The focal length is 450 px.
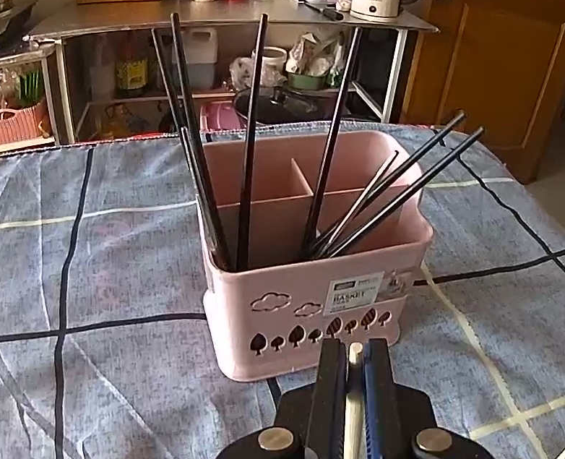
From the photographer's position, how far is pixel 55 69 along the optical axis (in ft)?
3.484

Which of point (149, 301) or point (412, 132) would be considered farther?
point (412, 132)

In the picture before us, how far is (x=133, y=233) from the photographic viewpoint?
427 mm

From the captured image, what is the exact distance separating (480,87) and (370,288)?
152.1 cm

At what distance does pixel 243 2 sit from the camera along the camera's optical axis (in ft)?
4.296

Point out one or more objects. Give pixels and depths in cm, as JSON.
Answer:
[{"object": "pink basket", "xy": [305, 295], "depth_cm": 27.8}]

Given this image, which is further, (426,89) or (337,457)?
(426,89)

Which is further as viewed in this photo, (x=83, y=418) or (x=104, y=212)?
(x=104, y=212)

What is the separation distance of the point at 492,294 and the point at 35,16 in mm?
1654

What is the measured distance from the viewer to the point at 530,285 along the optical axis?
0.396 metres

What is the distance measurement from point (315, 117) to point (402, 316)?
113.9cm

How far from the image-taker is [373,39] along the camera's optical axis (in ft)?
4.977

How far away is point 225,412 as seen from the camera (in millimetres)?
288

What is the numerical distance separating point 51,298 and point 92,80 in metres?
1.260

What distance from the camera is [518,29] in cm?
137.4

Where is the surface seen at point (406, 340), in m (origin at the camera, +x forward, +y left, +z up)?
(0.347, -0.100, -0.091)

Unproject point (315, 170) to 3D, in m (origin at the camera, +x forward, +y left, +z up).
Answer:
(0.325, -0.024, 0.043)

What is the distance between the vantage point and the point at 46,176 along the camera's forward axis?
0.498 m
